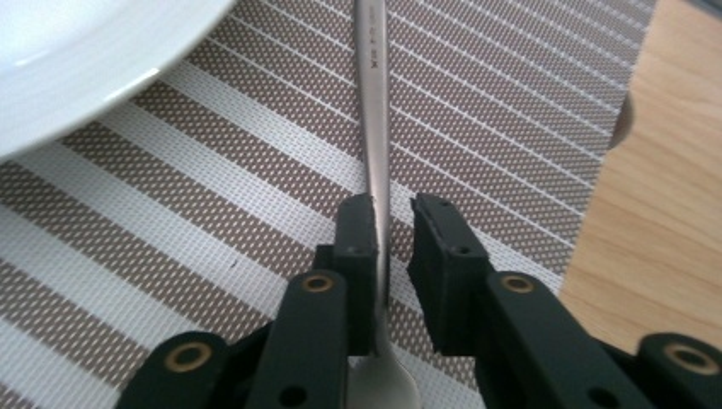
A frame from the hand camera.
What depth does the camera see the point at x=310, y=92 at?
[a] 13.0 cm
[b] 7.0 cm
[c] 3.8 cm
a
camera to the point at x=544, y=19 longer than camera to the point at x=401, y=91?
[a] No
[b] Yes
b
Tell me the distance from the viewpoint to the slim metal utensil at x=372, y=109.
[a] 12.2 cm
[b] 26.0 cm
[c] 55.1 cm
a
Which has the larger distance to the camera, the point at x=87, y=380 or the point at x=183, y=166?
[a] the point at x=87, y=380
[b] the point at x=183, y=166
b
What's the depth to the point at x=169, y=193?
[a] 11.3 cm
[b] 36.3 cm
[c] 16.6 cm
[d] 24.6 cm
a
Could you estimate how far the point at x=573, y=181 is from the camera?
[a] 22.2 cm
[b] 8.1 cm
[c] 36.7 cm
[d] 13.4 cm
d
need distance the point at x=183, y=166 to the slim metal utensil at x=372, y=109
[a] 6.3 cm
[b] 13.7 cm
a
